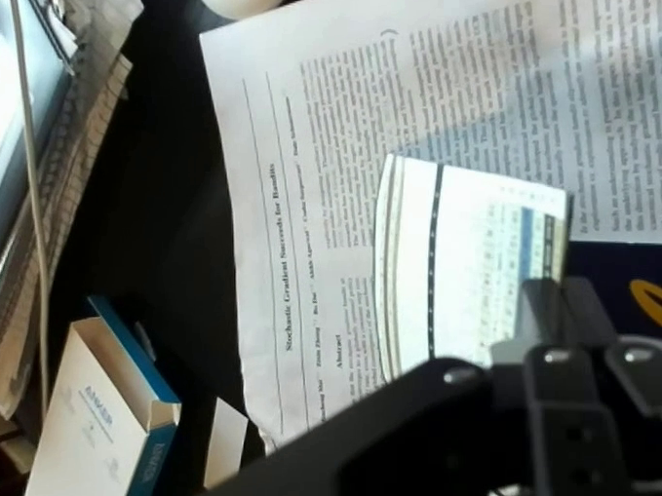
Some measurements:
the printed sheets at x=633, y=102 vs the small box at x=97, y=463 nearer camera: the printed sheets
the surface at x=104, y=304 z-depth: 450 millimeters
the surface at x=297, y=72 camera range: 329 millimeters
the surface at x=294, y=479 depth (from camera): 96 millimeters
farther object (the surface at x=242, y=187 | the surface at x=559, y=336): the surface at x=242, y=187
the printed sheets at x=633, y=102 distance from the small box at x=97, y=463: 372 millimeters
